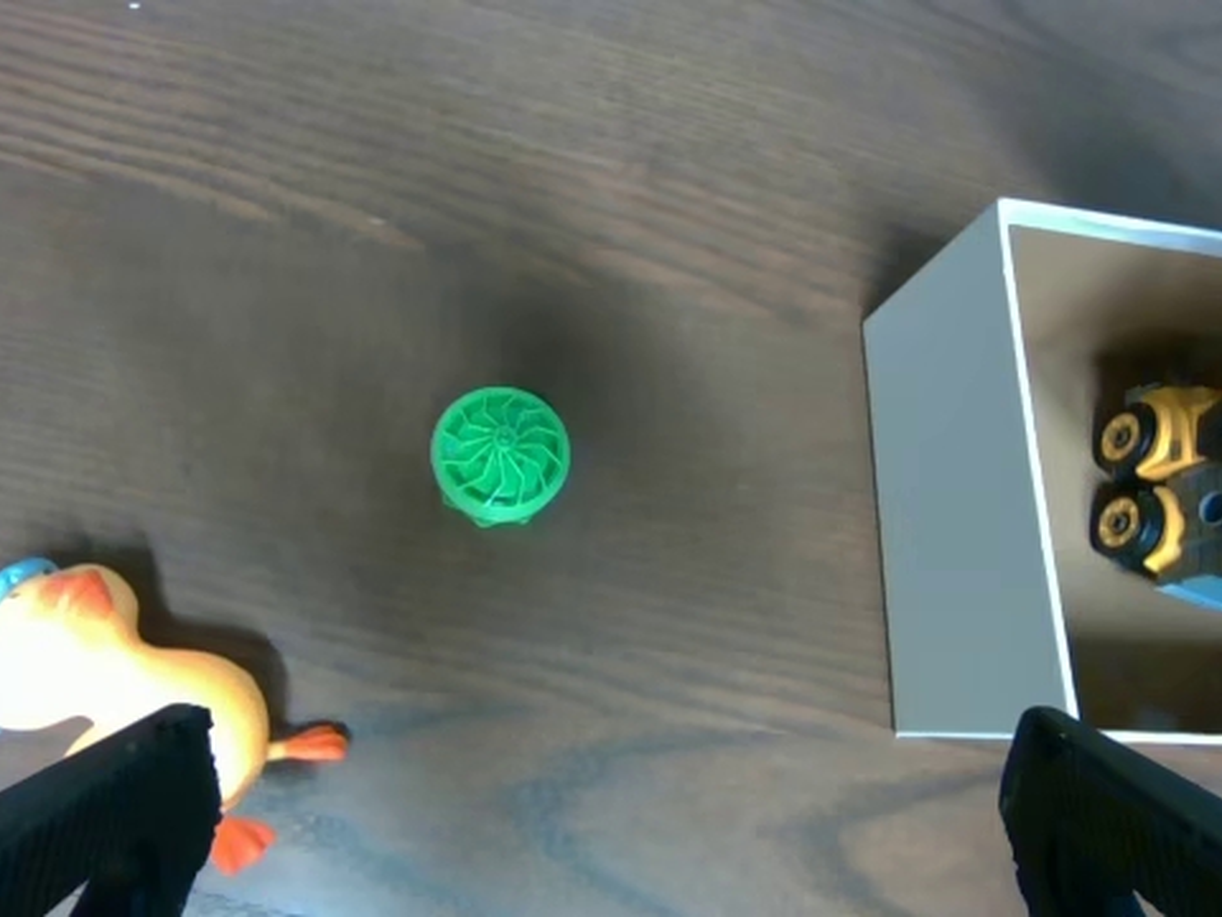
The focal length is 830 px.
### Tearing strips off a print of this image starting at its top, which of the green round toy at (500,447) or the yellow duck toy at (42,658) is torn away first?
the green round toy

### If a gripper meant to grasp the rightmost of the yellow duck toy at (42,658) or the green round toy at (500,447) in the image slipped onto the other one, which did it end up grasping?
the yellow duck toy

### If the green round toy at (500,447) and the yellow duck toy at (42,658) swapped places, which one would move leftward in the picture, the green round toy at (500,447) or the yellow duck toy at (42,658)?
the green round toy

